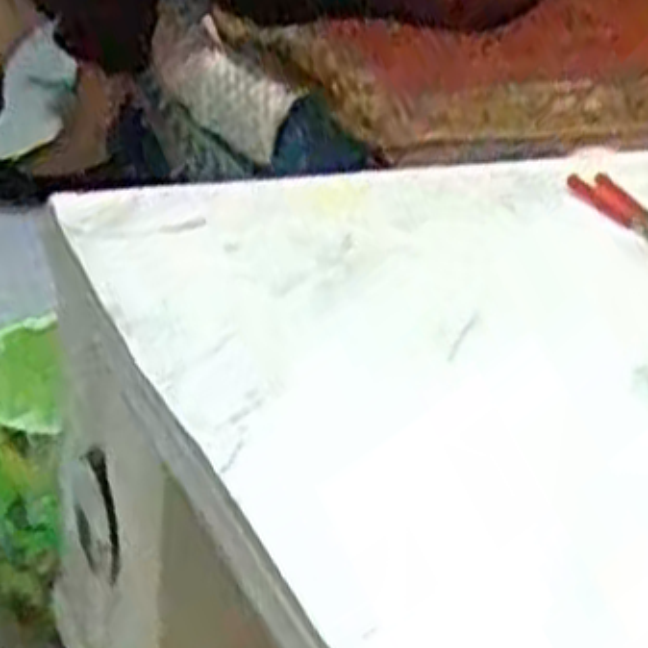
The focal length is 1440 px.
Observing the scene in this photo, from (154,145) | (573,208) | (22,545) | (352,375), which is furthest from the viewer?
(154,145)

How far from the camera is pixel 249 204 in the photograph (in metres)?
1.020

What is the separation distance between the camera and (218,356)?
2.689 ft

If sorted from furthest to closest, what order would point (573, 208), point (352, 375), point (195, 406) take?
point (573, 208)
point (352, 375)
point (195, 406)

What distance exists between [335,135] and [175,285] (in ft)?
2.058

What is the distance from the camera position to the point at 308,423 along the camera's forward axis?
78.4 cm

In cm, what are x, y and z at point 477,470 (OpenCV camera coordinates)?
(8.4, 7.9, 77.7)

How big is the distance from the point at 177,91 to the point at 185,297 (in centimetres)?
97.7

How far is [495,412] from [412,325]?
9.6 centimetres

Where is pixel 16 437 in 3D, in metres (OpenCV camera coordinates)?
(-0.239, 0.089, 1.145)

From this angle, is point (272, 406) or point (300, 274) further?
point (300, 274)

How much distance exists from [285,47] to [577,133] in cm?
32.2

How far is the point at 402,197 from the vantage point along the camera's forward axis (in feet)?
3.553

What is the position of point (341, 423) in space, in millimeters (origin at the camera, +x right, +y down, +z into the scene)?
(9, 55, 792)

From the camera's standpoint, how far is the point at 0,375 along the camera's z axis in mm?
1196

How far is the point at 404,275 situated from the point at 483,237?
3.86 inches

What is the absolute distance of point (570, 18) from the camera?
178.5 cm

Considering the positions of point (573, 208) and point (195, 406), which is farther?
point (573, 208)

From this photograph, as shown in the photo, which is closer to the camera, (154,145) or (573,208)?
(573,208)

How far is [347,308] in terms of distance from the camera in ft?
2.937

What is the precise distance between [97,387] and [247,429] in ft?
1.150

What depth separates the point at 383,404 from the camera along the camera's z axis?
0.816 metres

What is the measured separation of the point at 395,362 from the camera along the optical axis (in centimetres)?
85.7
